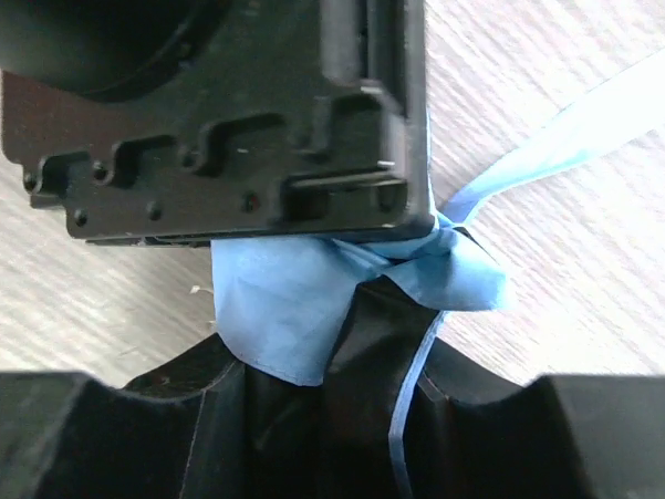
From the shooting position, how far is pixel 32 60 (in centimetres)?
5.5

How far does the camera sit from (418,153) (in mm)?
71

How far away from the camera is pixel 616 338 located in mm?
219

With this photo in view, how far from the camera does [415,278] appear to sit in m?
0.108

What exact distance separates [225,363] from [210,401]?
0.023 m

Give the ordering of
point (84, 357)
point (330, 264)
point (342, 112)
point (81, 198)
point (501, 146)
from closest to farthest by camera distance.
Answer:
1. point (342, 112)
2. point (81, 198)
3. point (330, 264)
4. point (84, 357)
5. point (501, 146)

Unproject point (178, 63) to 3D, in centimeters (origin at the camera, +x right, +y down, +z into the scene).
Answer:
(-2.2, -2.7, 6.3)

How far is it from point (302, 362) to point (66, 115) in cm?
7.1

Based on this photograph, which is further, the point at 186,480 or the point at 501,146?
the point at 501,146

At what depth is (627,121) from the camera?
0.219 metres

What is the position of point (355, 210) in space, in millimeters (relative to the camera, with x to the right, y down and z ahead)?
(4, -7, 74)

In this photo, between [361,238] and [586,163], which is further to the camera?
[586,163]

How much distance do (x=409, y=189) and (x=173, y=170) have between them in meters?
0.039

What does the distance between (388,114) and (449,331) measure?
14.8 cm

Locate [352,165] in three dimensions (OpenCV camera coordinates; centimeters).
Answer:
(0.3, -1.2, 6.3)

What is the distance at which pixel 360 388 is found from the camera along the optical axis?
0.309 ft

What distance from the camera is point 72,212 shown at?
0.282 ft

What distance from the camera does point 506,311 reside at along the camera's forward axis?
0.201 meters

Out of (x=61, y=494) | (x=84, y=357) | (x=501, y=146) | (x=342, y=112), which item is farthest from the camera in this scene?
(x=501, y=146)

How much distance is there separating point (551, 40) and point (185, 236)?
0.210 m

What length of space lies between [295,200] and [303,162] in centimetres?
1.2

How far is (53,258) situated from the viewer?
0.491 ft

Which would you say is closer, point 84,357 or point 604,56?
point 84,357
